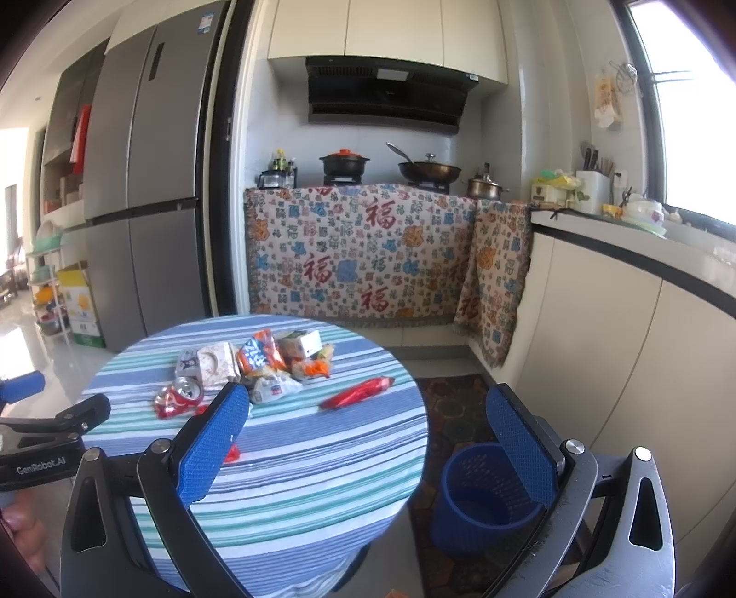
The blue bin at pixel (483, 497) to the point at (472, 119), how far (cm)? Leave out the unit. 194.3
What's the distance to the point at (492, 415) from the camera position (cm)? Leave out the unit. 10.4
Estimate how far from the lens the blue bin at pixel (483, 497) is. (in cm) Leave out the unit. 61.6
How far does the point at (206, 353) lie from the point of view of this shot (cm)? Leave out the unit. 44.7
